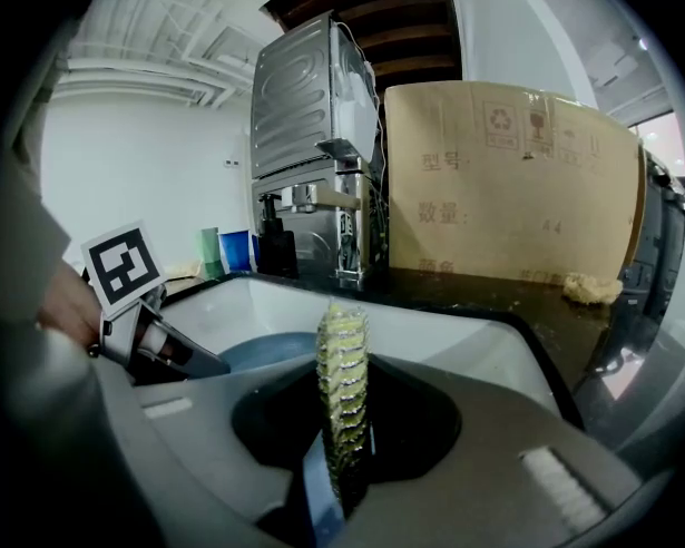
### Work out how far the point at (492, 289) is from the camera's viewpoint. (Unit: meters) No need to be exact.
Roughly 0.18 m

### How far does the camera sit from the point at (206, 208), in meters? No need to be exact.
Roughly 1.66 m

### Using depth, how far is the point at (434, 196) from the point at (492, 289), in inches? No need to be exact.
Roughly 6 in

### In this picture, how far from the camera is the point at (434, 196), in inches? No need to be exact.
Roughly 9 in

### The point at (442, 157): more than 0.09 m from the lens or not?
Yes

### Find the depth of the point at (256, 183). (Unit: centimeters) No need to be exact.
Roughly 71 cm

